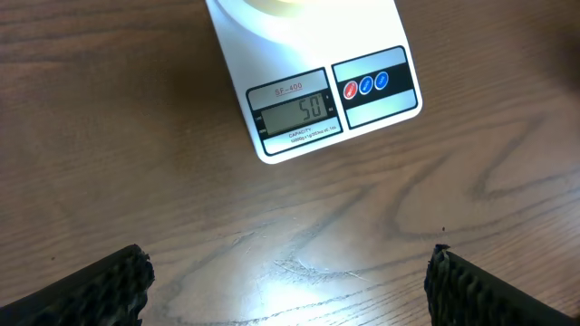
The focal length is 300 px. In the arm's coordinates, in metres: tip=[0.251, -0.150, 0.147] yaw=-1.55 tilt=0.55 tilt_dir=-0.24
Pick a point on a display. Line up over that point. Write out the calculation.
Display: at (303, 111)
Going straight down, the gripper lands at: (261, 216)
Error right in the picture ~ 0.031 m
Error up in the picture ~ 0.085 m
Picture right, in the arm's axes = (cos(yaw), sin(yaw)) = (cos(-1.55), sin(-1.55)) = (0.021, -1.000)
Picture up, in the arm's axes = (-sin(yaw), cos(yaw)) = (1.000, 0.021)
Move = error right * picture right + error up * picture up = 0.031 * (0.021, -1.000) + 0.085 * (1.000, 0.021) = (0.086, -0.029) m
New position = tip + move = (0.251, -0.150) + (0.086, -0.029) = (0.337, -0.179) m
Length of the move = sqrt(0.086**2 + (-0.029)**2) = 0.091 m
Lined up already (within 0.02 m)? 0.091 >= 0.02, so no
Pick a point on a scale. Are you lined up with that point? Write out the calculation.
Scale: at (317, 53)
Going straight down, the gripper lands at: (261, 216)
Error right in the picture ~ 0.041 m
Error up in the picture ~ 0.132 m
Picture right, in the arm's axes = (cos(yaw), sin(yaw)) = (cos(-1.55), sin(-1.55)) = (0.021, -1.000)
Picture up, in the arm's axes = (-sin(yaw), cos(yaw)) = (1.000, 0.021)
Move = error right * picture right + error up * picture up = 0.041 * (0.021, -1.000) + 0.132 * (1.000, 0.021) = (0.133, -0.038) m
New position = tip + move = (0.251, -0.150) + (0.133, -0.038) = (0.384, -0.188) m
Length of the move = sqrt(0.133**2 + (-0.038)**2) = 0.138 m
Lined up (within 0.02 m)? 0.138 >= 0.02, so no
